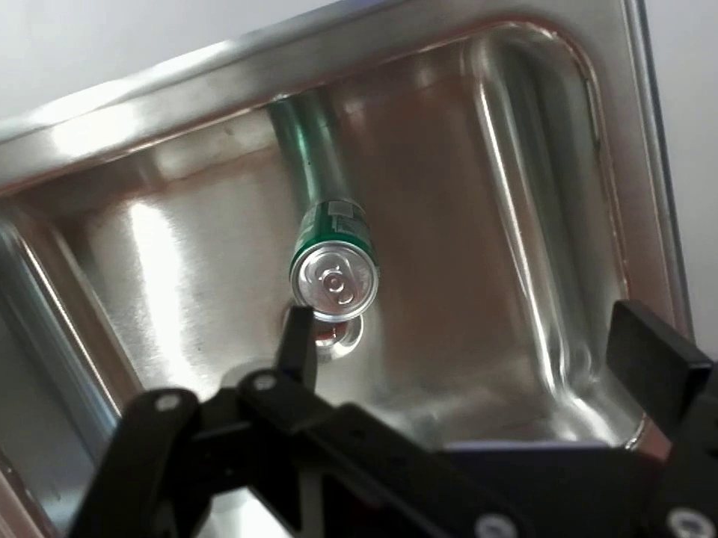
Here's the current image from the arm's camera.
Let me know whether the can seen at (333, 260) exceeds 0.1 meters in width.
no
